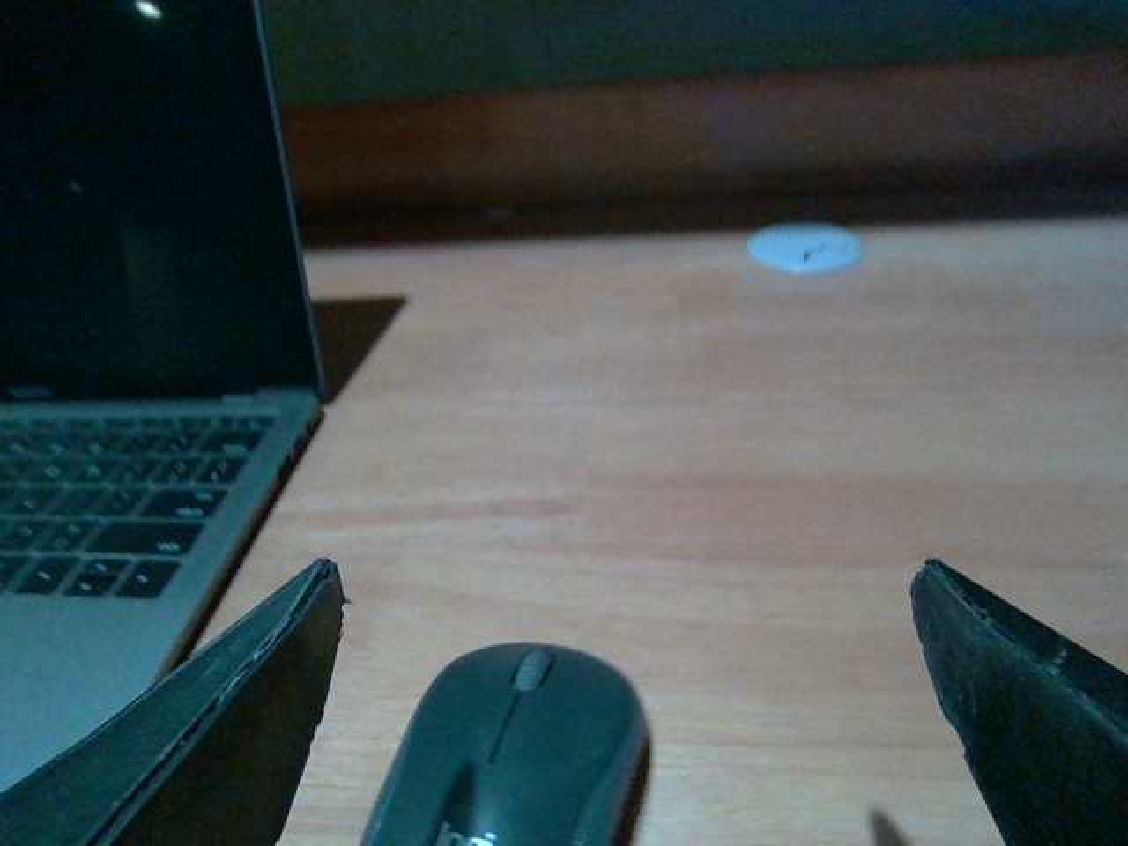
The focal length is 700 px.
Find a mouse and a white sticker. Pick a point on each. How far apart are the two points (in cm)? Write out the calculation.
Mouse: pixel (513, 749), depth ≈ 15.2 cm
White sticker: pixel (806, 247), depth ≈ 44.0 cm
Gap in the image plane ≈ 24.7 cm
Depth gap = 44.0 − 15.2 = 28.8 cm
Total distance = √(gap in the image plane² + depth gap²) = √(24.7² + 28.8²) = 37.9 cm
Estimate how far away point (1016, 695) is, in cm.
8.0
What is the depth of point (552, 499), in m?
0.272
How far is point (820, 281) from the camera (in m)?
0.405
